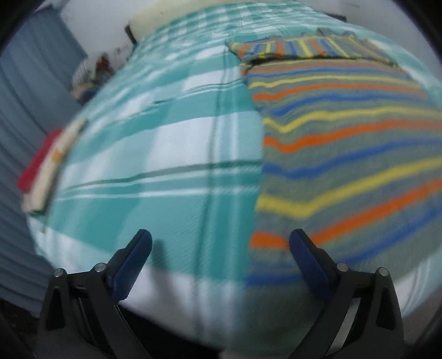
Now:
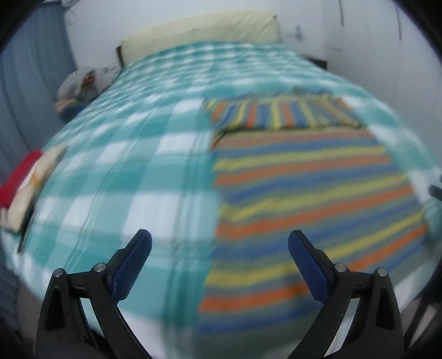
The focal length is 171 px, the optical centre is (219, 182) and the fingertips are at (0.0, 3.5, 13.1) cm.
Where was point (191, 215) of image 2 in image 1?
[227, 135]
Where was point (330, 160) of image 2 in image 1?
[372, 83]
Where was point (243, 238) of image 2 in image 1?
[296, 151]
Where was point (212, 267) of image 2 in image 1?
[261, 189]
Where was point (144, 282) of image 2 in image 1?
[170, 220]
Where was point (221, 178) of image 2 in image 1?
[258, 95]
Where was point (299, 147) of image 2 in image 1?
[336, 70]
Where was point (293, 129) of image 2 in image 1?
[326, 58]
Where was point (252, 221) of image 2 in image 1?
[303, 131]
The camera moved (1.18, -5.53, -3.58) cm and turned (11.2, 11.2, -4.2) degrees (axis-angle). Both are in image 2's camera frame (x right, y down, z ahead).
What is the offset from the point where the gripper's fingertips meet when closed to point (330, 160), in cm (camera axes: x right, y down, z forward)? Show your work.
In image 1: (372, 83)
Lens distortion: too large to triangulate
Estimated depth ~ 22.7 cm
Right of the camera ~ 17.7 cm
Down from the camera ~ -3.5 cm
Offset = (right, down, depth) - fingertips = (17.7, -3.5, 22.7) - (0.0, 3.5, 13.1) = (17.7, -7.0, 9.6) cm
Between the fingers? no
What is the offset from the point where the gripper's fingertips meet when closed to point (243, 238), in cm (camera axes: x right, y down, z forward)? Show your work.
In image 1: (296, 151)
Lens distortion: too large to triangulate
Estimated depth ~ 17.3 cm
Right of the camera ~ 2.6 cm
Down from the camera ~ 5.9 cm
Offset = (right, down, depth) - fingertips = (2.6, 5.9, 17.3) - (0.0, 3.5, 13.1) = (2.6, 2.4, 4.2) cm
Between the fingers? no
